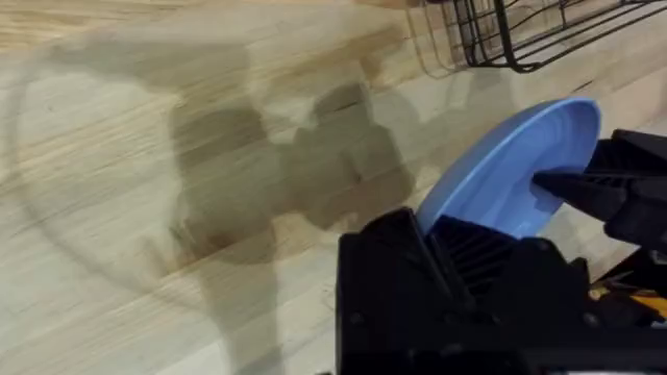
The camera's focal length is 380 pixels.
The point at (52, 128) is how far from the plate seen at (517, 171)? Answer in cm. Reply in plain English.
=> In the real scene, the plate seen at (517, 171) and the point at (52, 128) are separated by 36.4 centimetres, point to point.
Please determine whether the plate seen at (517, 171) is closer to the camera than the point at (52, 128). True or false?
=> true
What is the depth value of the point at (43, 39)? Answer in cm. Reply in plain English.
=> From the viewpoint of this photo, the point at (43, 39) is 31.2 centimetres away.
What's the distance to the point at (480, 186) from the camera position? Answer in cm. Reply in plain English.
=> Measured from the camera, the point at (480, 186) is 21.7 centimetres away.
